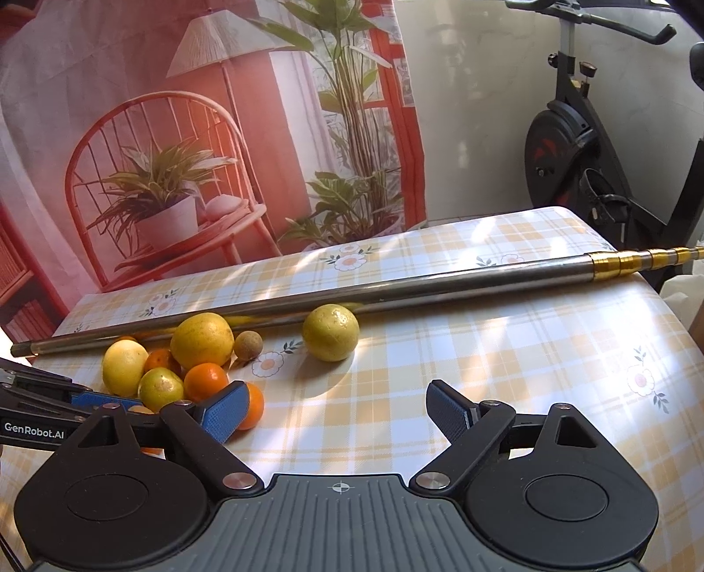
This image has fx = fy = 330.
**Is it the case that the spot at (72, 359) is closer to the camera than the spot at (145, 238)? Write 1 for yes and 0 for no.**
1

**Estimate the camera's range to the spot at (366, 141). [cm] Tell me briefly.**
It's 76.6 centimetres away.

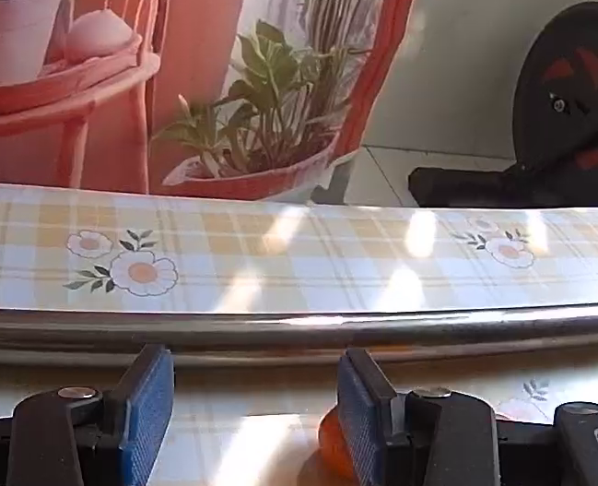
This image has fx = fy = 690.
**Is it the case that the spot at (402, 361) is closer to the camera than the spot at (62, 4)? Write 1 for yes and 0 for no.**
1

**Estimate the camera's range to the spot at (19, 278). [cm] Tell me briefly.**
It's 35.6 centimetres away.

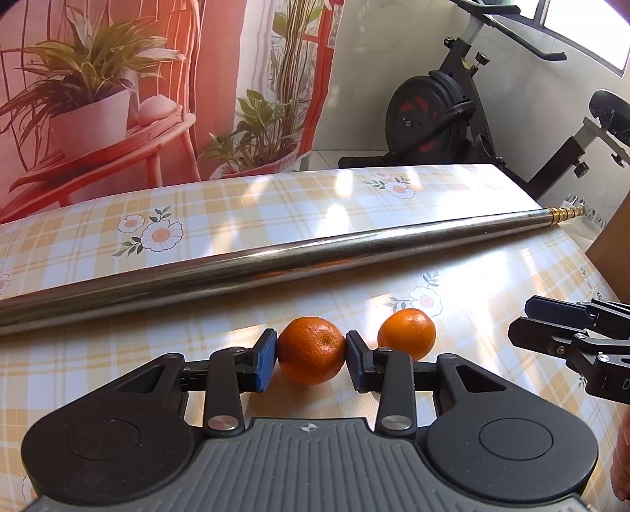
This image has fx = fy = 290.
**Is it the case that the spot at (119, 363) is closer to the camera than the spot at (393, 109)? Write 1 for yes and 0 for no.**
1

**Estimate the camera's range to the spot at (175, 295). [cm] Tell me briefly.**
It's 17.5 centimetres away.

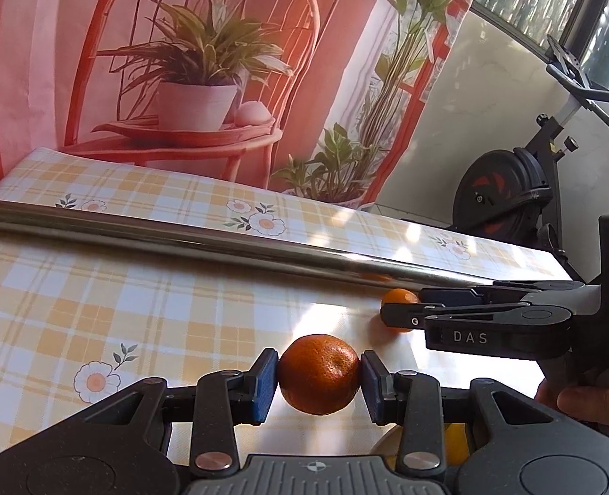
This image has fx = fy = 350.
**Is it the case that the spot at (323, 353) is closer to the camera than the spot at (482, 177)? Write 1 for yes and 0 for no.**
1

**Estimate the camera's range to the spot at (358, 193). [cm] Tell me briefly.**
It's 100.6 centimetres away.

